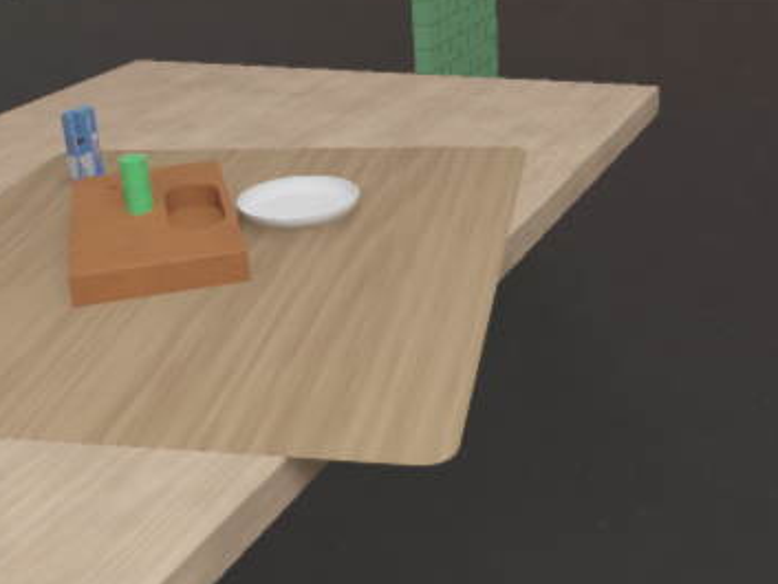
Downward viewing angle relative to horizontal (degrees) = 25°
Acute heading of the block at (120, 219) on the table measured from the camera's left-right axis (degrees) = 76°
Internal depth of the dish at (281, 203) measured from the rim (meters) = 0.011 metres
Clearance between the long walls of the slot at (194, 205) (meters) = 0.043 metres
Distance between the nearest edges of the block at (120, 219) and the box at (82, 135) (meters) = 0.037 metres
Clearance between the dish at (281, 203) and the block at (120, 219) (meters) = 0.005 metres
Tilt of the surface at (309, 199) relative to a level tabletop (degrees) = 3°
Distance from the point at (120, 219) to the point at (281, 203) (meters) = 0.132 metres
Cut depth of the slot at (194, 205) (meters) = 0.019 metres
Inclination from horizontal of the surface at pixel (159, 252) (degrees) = 1°
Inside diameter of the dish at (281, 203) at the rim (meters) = 0.091 metres
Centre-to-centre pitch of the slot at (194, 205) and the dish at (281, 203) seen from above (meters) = 0.081 metres
